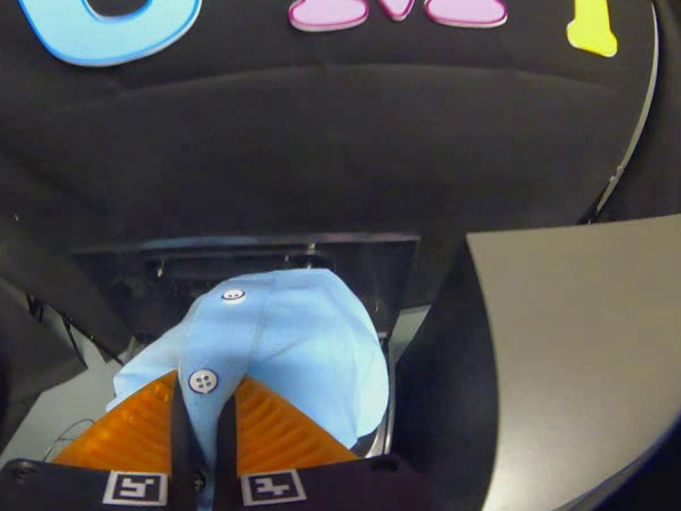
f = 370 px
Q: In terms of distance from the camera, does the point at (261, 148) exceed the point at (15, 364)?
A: No
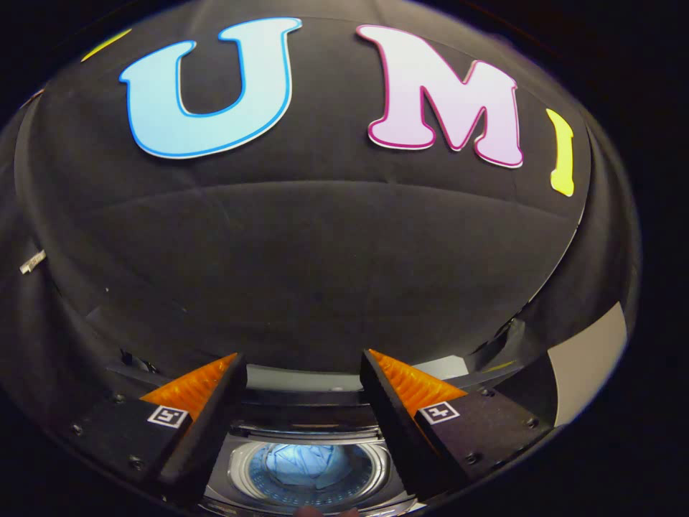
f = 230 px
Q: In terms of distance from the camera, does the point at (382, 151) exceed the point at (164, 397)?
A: Yes
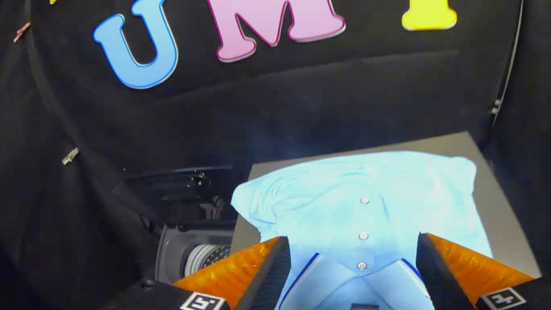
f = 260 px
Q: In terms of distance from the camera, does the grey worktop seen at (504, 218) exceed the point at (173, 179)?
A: No
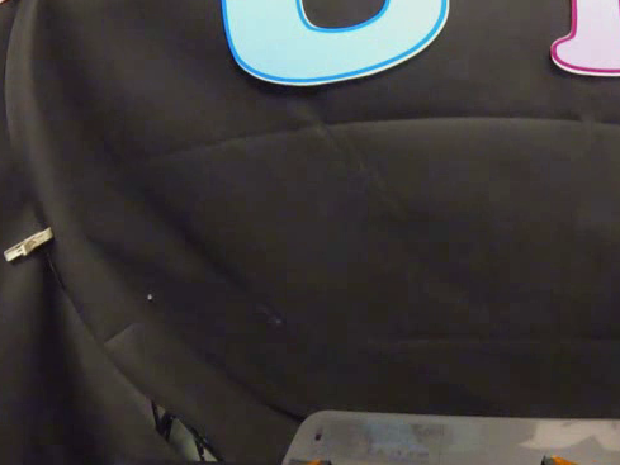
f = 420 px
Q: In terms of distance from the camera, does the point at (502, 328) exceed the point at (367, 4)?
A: Yes
